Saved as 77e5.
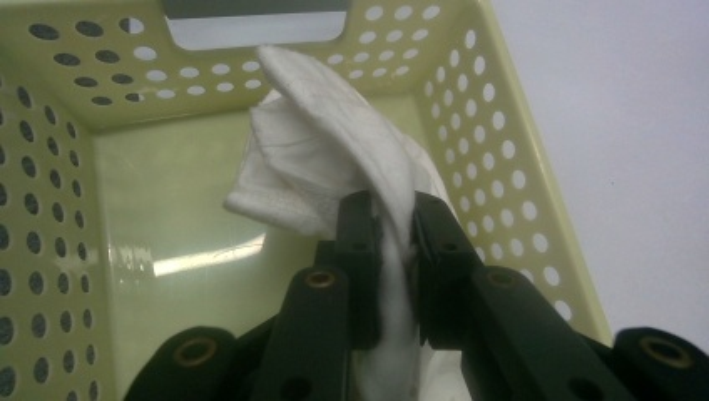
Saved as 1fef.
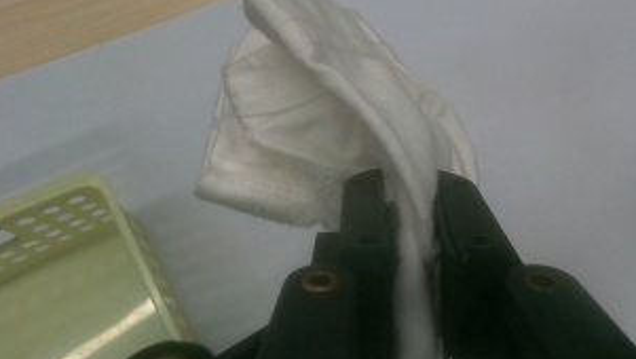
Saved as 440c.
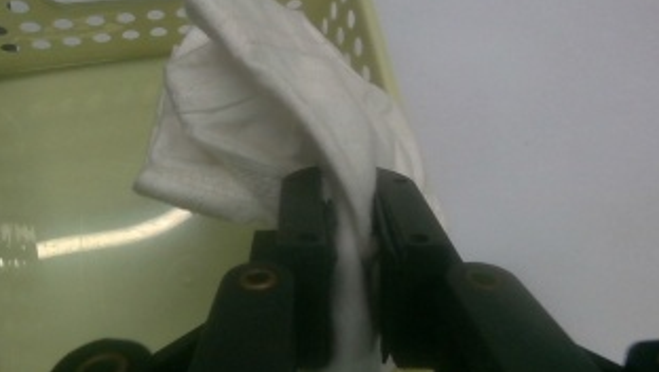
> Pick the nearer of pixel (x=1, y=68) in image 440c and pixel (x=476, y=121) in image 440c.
pixel (x=1, y=68) in image 440c
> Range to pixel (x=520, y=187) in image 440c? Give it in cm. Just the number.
32
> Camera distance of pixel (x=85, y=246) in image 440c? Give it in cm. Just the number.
24
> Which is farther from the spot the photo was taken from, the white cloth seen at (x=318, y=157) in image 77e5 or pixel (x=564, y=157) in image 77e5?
pixel (x=564, y=157) in image 77e5
